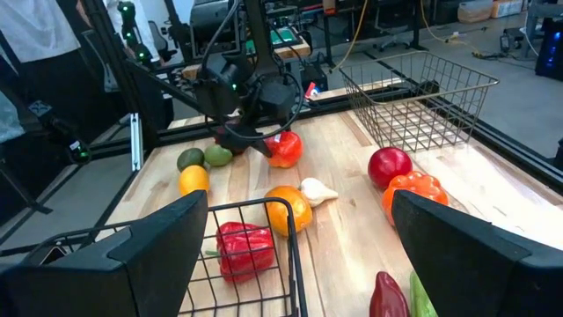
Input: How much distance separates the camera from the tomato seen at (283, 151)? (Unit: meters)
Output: Roughly 0.549 m
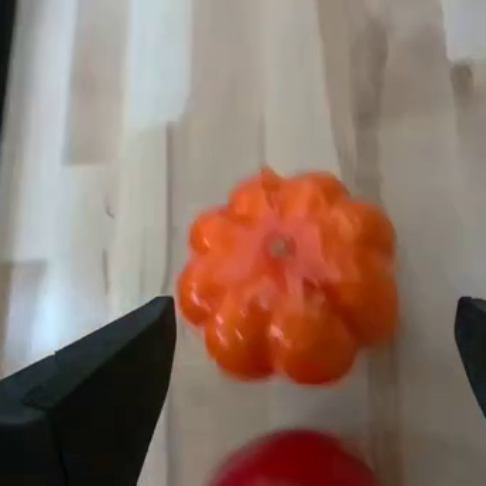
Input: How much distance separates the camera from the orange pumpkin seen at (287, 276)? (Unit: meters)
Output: Roughly 0.143 m
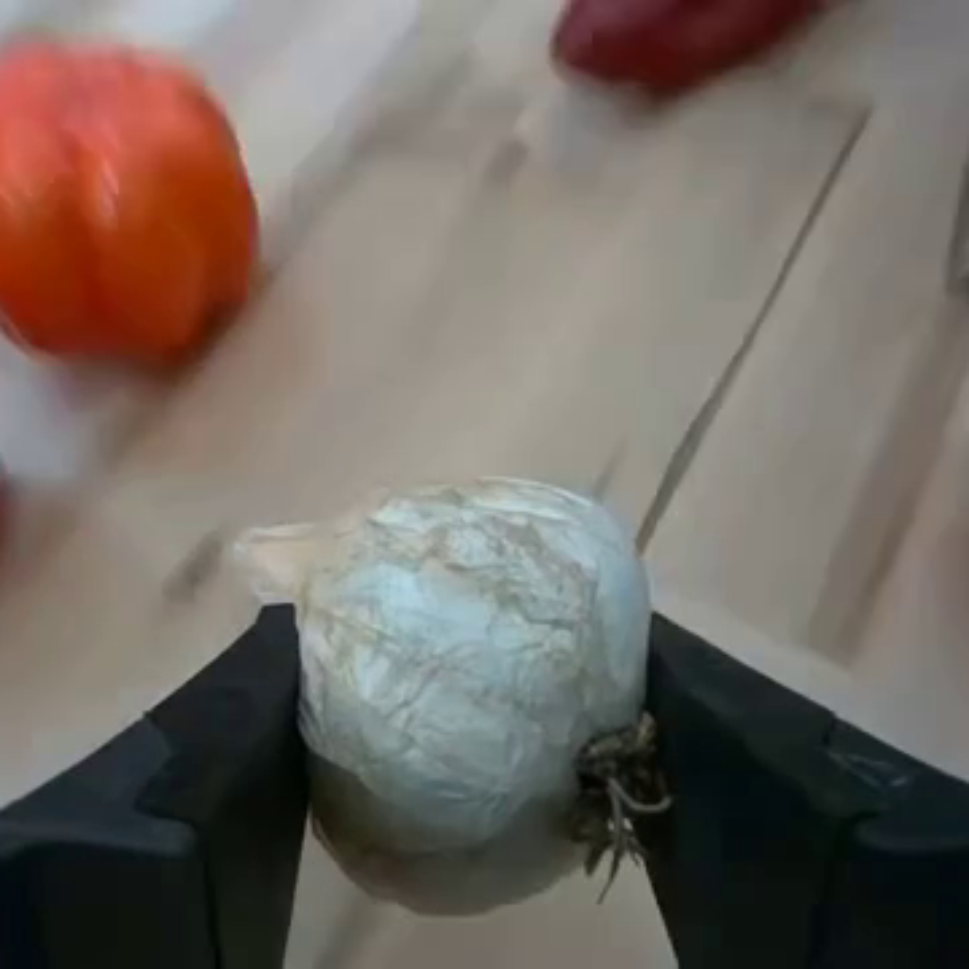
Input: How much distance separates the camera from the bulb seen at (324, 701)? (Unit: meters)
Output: Roughly 0.084 m
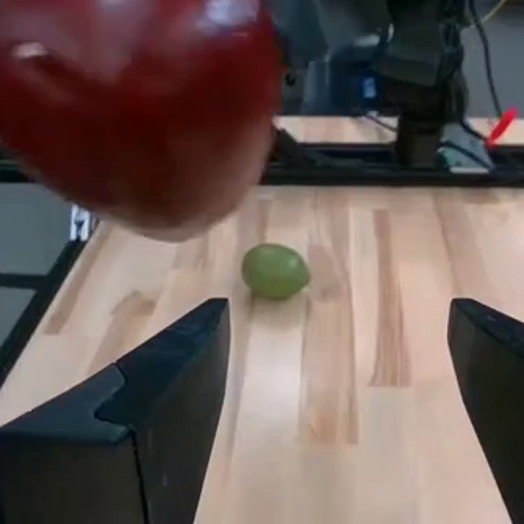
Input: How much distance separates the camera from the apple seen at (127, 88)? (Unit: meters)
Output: Roughly 0.107 m
